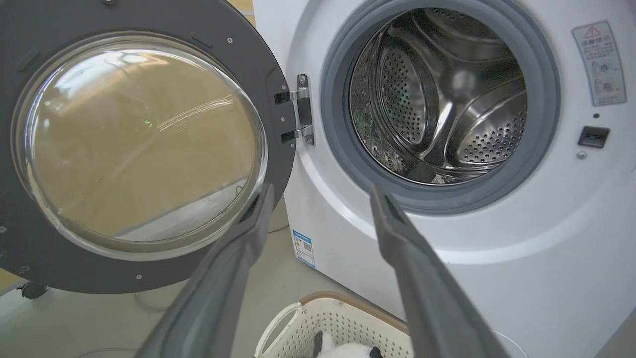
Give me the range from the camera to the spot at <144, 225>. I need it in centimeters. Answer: 38.6 centimeters.
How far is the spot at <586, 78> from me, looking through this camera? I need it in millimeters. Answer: 228 millimeters.
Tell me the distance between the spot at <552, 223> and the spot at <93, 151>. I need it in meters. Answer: 0.614 meters.
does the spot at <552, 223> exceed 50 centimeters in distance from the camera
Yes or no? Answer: No.
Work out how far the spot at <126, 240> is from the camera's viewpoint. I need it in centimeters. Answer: 37.6 centimeters.
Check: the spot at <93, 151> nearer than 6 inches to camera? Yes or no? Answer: No.
